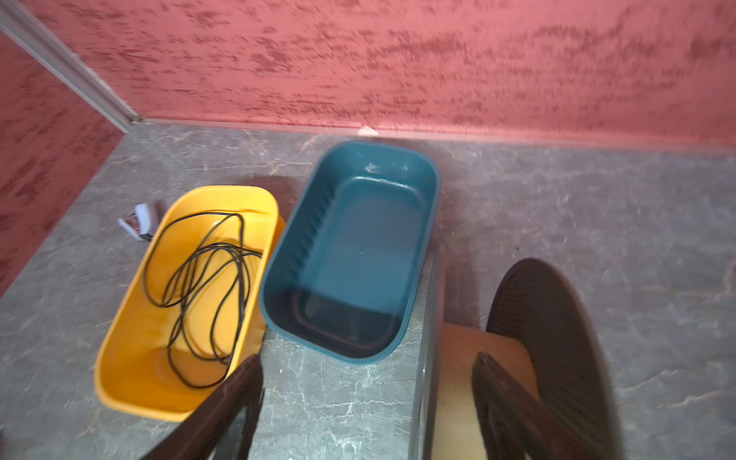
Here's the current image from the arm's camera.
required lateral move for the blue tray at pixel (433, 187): right
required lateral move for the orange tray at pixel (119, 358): left
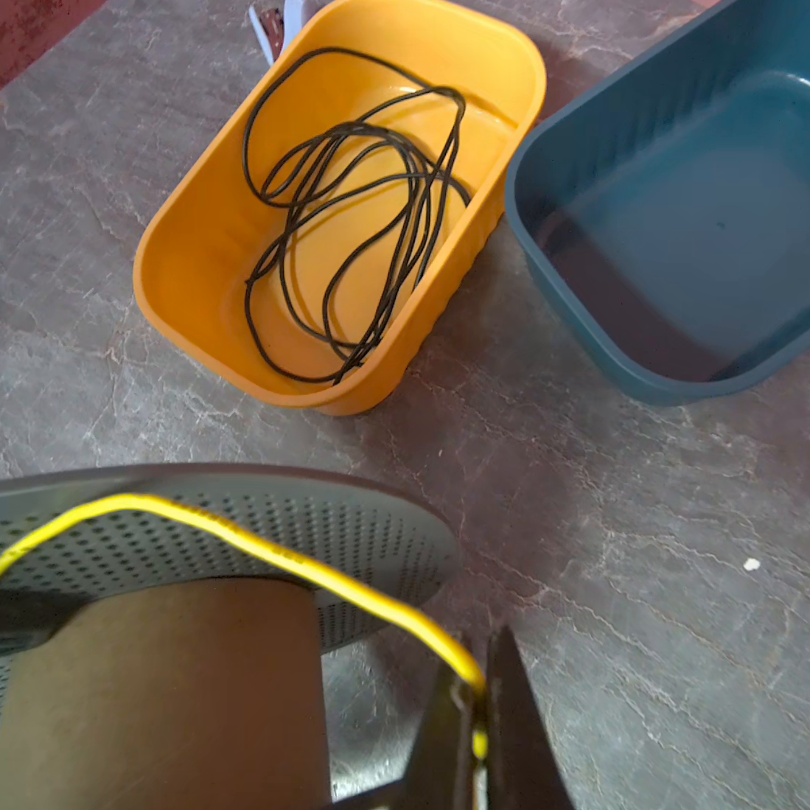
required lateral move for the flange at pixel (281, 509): left
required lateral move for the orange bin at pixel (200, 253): left
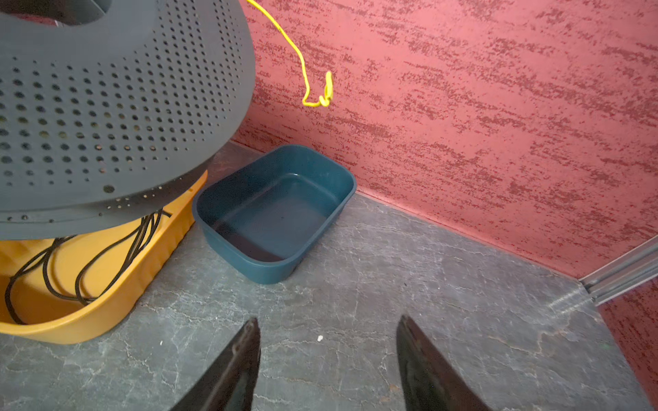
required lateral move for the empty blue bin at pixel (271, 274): left
